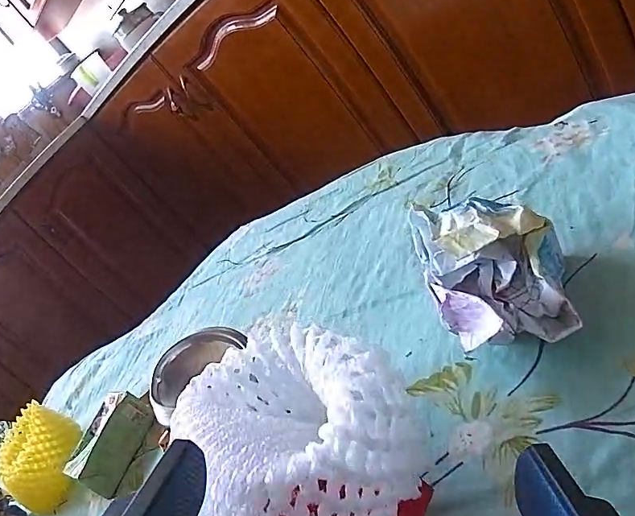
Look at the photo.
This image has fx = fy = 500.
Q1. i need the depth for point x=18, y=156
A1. 152.9 cm or so.

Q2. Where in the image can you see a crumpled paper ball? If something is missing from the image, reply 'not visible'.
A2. x=494, y=271

